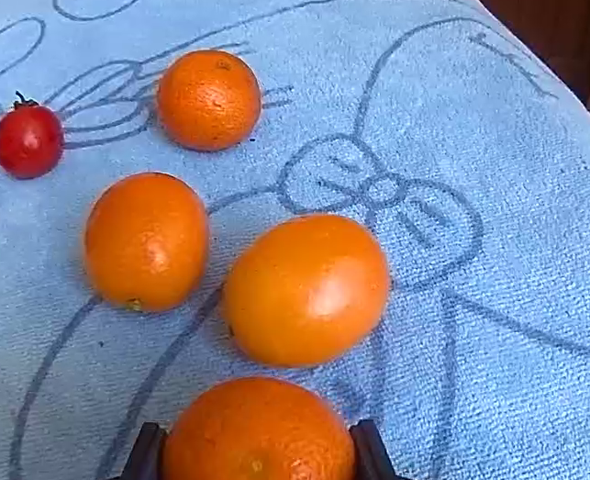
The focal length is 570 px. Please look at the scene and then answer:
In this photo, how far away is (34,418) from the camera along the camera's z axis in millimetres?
139

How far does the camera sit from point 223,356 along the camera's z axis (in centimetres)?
15.2

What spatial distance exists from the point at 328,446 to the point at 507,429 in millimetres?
58

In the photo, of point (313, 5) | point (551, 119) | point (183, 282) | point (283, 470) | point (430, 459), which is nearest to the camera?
point (283, 470)

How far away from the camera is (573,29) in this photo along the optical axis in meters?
1.184

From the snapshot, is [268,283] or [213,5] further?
[213,5]

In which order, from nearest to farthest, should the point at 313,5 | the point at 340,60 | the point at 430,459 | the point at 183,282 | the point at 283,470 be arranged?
1. the point at 283,470
2. the point at 430,459
3. the point at 183,282
4. the point at 340,60
5. the point at 313,5

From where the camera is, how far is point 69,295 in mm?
167

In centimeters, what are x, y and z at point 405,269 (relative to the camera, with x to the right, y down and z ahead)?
(3.3, 0.8, 16.7)

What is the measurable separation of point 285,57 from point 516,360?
0.553 feet

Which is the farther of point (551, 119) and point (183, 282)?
point (551, 119)

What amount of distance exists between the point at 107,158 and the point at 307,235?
0.108m

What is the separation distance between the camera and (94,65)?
0.256m

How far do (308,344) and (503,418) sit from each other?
0.179 feet

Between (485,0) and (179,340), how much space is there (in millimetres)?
1309

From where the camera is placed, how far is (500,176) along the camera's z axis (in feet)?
0.639

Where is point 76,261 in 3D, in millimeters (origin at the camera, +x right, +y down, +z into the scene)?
(-72, 6, 176)

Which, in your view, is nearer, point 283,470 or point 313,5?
point 283,470

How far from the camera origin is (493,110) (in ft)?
0.717

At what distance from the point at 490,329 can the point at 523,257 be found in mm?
31

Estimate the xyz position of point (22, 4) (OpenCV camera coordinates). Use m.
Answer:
(-0.172, -0.157, 0.313)

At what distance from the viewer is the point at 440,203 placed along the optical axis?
184 mm

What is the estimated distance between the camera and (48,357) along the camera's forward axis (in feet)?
0.500
